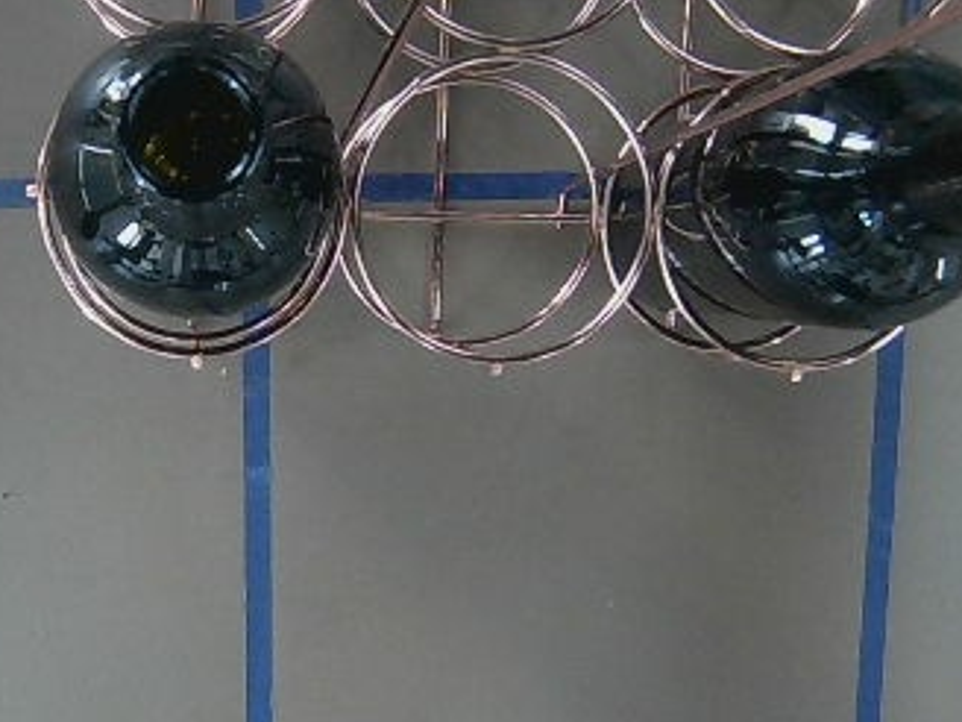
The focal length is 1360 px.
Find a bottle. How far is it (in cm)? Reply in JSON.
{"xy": [189, 180], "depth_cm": 23.6}
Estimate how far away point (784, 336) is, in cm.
46.1
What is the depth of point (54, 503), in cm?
50.2
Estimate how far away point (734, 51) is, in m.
0.491
